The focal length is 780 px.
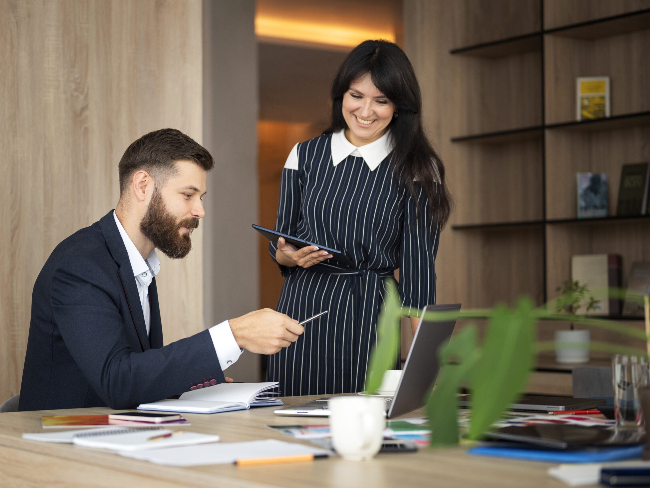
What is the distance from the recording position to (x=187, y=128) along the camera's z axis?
2.85m

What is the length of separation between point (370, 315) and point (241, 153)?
3.23 metres

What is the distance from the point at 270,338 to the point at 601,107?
2913 millimetres

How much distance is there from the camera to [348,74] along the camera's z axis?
223cm

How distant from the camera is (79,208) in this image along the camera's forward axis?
101 inches

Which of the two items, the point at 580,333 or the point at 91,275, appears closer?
the point at 91,275

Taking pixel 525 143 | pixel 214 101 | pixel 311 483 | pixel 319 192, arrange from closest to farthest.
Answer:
pixel 311 483, pixel 319 192, pixel 525 143, pixel 214 101

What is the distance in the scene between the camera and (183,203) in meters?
1.90

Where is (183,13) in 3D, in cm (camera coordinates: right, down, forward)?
(-52, -85, 289)

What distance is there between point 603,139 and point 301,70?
377cm

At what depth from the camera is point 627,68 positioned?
3.86 meters

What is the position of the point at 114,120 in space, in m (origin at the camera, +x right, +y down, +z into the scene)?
(-0.73, -0.43, 2.70)

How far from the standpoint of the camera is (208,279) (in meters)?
5.09

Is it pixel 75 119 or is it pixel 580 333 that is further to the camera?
pixel 580 333

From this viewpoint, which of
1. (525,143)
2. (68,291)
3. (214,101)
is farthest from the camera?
(214,101)

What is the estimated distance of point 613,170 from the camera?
12.8ft

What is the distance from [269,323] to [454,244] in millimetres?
2936

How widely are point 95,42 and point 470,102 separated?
2.30 metres

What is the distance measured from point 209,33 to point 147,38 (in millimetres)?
2350

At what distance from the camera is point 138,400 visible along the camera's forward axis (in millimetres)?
1456

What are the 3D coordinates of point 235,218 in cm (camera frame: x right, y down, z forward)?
(-59, -17, 518)

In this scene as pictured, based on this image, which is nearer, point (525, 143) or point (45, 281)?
point (45, 281)

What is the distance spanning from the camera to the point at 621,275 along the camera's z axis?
3.85 m
